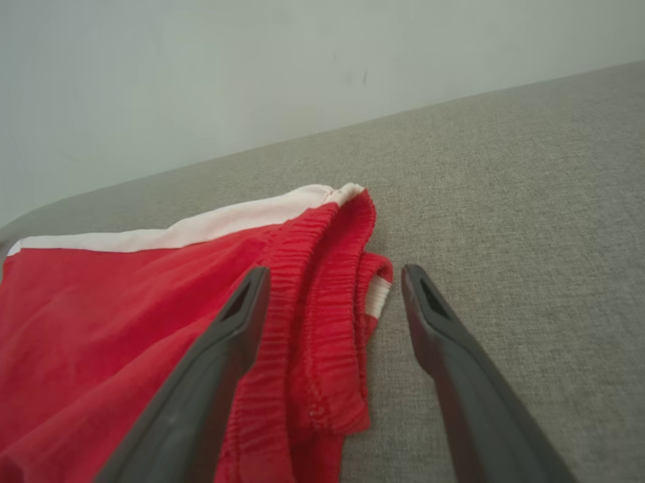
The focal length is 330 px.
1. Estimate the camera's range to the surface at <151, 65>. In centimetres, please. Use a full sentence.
The surface at <151, 65> is at a depth of 50.4 centimetres.
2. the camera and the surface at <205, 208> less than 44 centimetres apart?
yes
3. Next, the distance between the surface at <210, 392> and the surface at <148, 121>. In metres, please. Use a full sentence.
The surface at <210, 392> and the surface at <148, 121> are 0.600 metres apart.
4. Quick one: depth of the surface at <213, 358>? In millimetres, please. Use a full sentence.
From where the picture was taken, the surface at <213, 358> is about 74 millimetres away.
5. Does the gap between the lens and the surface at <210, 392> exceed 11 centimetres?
no
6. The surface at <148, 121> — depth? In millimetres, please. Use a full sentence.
Relative to the camera, the surface at <148, 121> sits at a depth of 562 millimetres.
